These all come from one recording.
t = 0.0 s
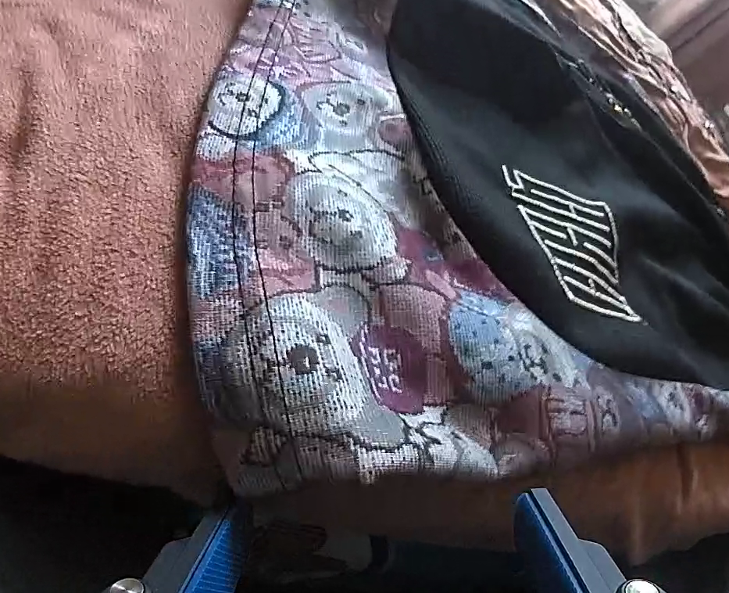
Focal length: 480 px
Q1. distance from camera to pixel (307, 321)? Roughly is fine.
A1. 4 inches

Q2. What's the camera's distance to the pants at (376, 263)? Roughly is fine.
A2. 5 inches

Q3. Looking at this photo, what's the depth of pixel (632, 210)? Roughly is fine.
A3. 10 inches

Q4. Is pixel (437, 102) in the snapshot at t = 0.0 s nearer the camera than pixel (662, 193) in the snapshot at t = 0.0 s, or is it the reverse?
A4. Pixel (437, 102) in the snapshot at t = 0.0 s

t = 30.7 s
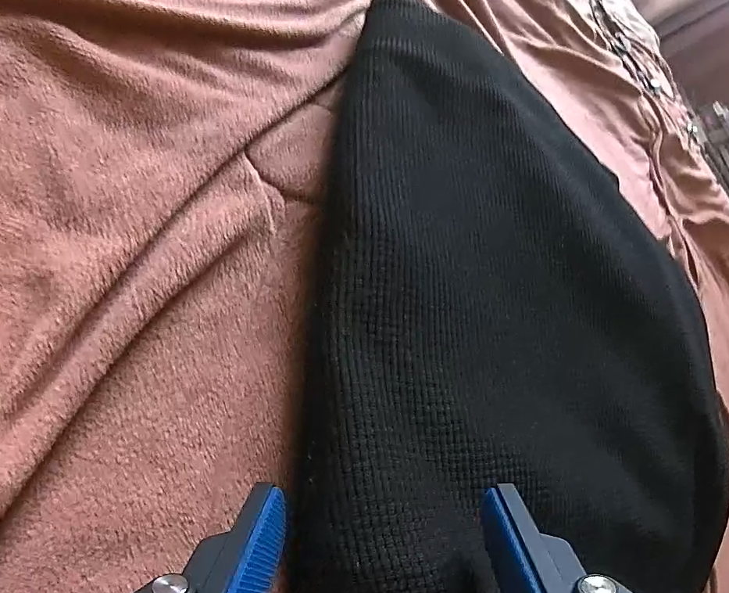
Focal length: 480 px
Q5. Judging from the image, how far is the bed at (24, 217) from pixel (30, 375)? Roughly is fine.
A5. 2 inches

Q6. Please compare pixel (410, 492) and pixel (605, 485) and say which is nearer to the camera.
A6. Pixel (410, 492)

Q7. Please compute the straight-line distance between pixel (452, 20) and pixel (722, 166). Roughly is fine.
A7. 62 inches

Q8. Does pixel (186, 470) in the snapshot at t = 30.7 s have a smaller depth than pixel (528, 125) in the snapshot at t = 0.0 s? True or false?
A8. True

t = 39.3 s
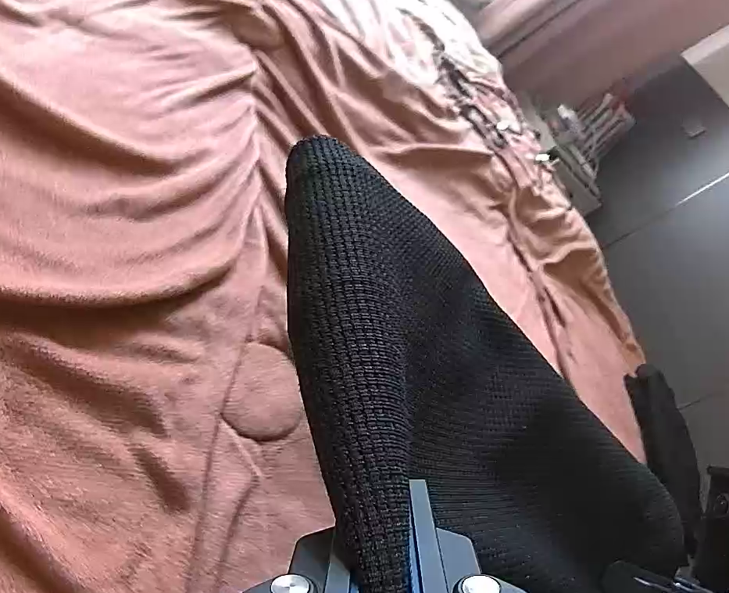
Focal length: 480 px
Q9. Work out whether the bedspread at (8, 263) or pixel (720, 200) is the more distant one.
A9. Pixel (720, 200)

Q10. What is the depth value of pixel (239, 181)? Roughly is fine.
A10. 12 inches

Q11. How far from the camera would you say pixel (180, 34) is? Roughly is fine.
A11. 13 inches

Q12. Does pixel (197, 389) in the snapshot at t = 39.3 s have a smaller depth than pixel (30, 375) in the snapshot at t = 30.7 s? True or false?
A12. False

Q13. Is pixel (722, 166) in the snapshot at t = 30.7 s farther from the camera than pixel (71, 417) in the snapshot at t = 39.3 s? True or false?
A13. True

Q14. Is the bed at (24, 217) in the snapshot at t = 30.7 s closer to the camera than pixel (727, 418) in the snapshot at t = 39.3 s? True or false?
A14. True

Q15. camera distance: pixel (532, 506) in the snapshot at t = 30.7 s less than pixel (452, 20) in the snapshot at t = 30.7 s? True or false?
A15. True

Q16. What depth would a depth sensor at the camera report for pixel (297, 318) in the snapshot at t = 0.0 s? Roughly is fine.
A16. 4 inches

